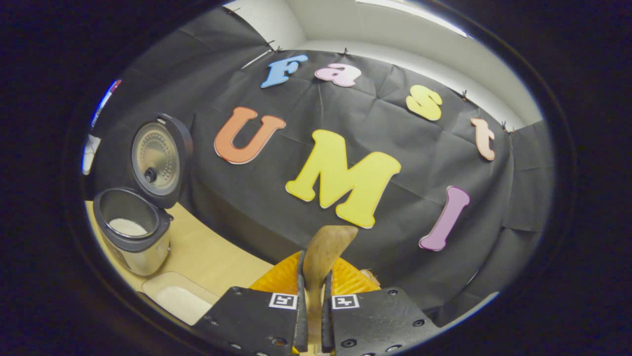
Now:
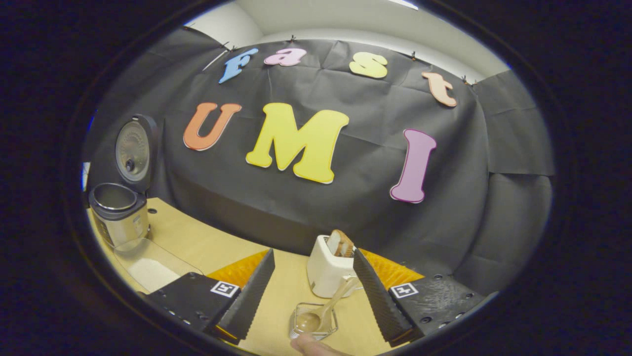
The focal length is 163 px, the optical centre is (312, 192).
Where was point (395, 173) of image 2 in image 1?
[428, 226]
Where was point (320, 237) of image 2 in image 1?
hidden
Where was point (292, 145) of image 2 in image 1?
[339, 185]
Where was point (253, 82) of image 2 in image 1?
[301, 96]
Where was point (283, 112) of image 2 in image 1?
[335, 144]
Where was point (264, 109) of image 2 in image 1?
[314, 135]
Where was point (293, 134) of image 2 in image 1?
[342, 173]
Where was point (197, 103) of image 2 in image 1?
[234, 105]
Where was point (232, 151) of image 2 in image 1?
[270, 174]
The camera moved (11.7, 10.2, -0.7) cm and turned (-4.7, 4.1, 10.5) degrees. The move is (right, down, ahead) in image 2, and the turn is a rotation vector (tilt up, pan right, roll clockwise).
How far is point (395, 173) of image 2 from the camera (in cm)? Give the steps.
Same point in image 1: (428, 226)
Lens distortion: too large to triangulate
Depth by eye ~ 52.5 cm
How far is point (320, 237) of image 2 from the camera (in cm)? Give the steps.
Same point in image 1: hidden, so can't triangulate
Depth by eye ~ 53.2 cm
